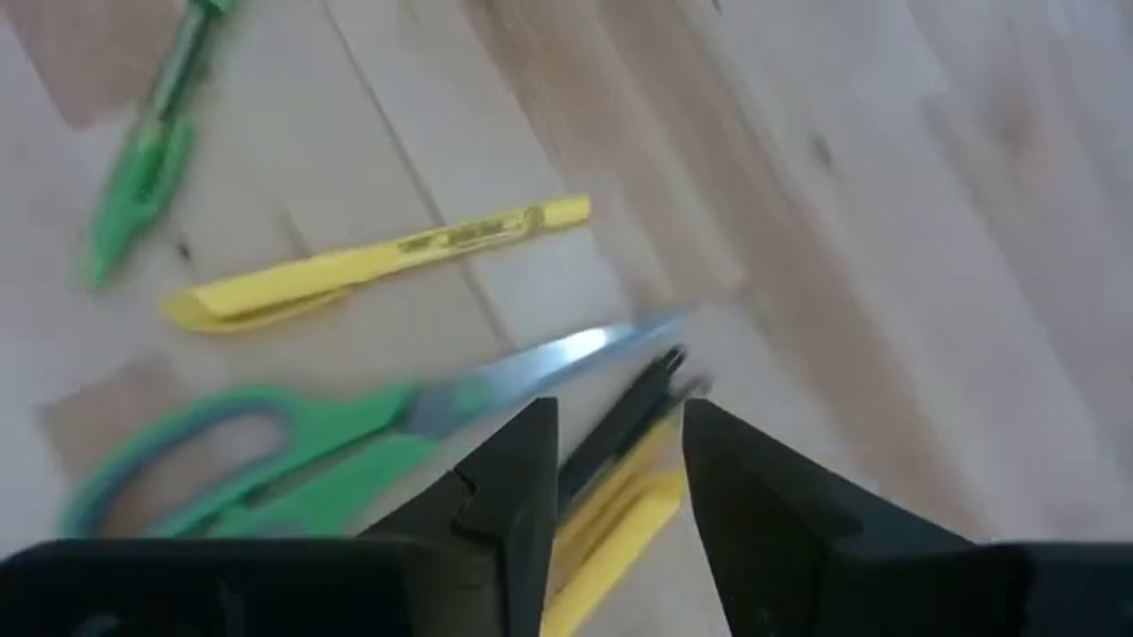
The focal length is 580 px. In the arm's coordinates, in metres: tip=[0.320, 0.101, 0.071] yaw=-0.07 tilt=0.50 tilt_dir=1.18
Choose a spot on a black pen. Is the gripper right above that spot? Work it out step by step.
Black pen: pixel (624, 411)
Going straight down, the gripper lands at: (553, 405)
Offset right in the picture ≈ 0.024 m
Offset up in the picture ≈ -0.002 m
Picture right, in the arm's axes = (cos(yaw), sin(yaw)) = (cos(-0.07), sin(-0.07)) = (0.998, -0.070)
Picture up, in the arm's axes = (-sin(yaw), cos(yaw)) = (0.070, 0.998)
Move = offset right * picture right + offset up * picture up = 0.024 * (0.998, -0.070) + (-0.002) * (0.070, 0.998) = (0.024, -0.004) m
New position = tip + move = (0.320, 0.101) + (0.024, -0.004) = (0.344, 0.097) m
Distance to move = sqrt(0.024^2 + (-0.004)^2) = 0.024 m
Lined up (within 0.02 m)? 0.024 >= 0.02, so no
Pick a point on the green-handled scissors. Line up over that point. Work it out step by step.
Green-handled scissors: pixel (268, 450)
Going straight down, the gripper lands at: (553, 405)
Offset right in the picture ≈ -0.088 m
Offset up in the picture ≈ -0.014 m
Picture right, in the arm's axes = (cos(yaw), sin(yaw)) = (cos(-0.07), sin(-0.07)) = (0.998, -0.070)
Picture up, in the arm's axes = (-sin(yaw), cos(yaw)) = (0.070, 0.998)
Move = offset right * picture right + offset up * picture up = -0.088 * (0.998, -0.070) + (-0.014) * (0.070, 0.998) = (-0.089, -0.008) m
New position = tip + move = (0.320, 0.101) + (-0.089, -0.008) = (0.231, 0.093) m
Distance to move = sqrt((-0.089)^2 + (-0.008)^2) = 0.089 m
Lined up to begin with (within 0.02 m)? 0.089 >= 0.02, so no
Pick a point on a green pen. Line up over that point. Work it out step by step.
Green pen: pixel (151, 149)
Going straight down, the gripper lands at: (553, 405)
Offset right in the picture ≈ -0.127 m
Offset up in the picture ≈ 0.078 m
Picture right, in the arm's axes = (cos(yaw), sin(yaw)) = (cos(-0.07), sin(-0.07)) = (0.998, -0.070)
Picture up, in the arm's axes = (-sin(yaw), cos(yaw)) = (0.070, 0.998)
Move = offset right * picture right + offset up * picture up = -0.127 * (0.998, -0.070) + 0.078 * (0.070, 0.998) = (-0.121, 0.087) m
New position = tip + move = (0.320, 0.101) + (-0.121, 0.087) = (0.199, 0.188) m
Distance to move = sqrt((-0.121)^2 + 0.087^2) = 0.149 m
Lined up to begin with (within 0.02 m)? 0.149 >= 0.02, so no
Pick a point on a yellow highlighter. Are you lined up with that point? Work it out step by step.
Yellow highlighter: pixel (374, 257)
Going straight down, the gripper lands at: (553, 405)
Offset right in the picture ≈ -0.059 m
Offset up in the picture ≈ 0.047 m
Picture right, in the arm's axes = (cos(yaw), sin(yaw)) = (cos(-0.07), sin(-0.07)) = (0.998, -0.070)
Picture up, in the arm's axes = (-sin(yaw), cos(yaw)) = (0.070, 0.998)
Move = offset right * picture right + offset up * picture up = -0.059 * (0.998, -0.070) + 0.047 * (0.070, 0.998) = (-0.056, 0.051) m
New position = tip + move = (0.320, 0.101) + (-0.056, 0.051) = (0.264, 0.152) m
Distance to move = sqrt((-0.056)^2 + 0.051^2) = 0.076 m
Lined up (within 0.02 m)? 0.076 >= 0.02, so no
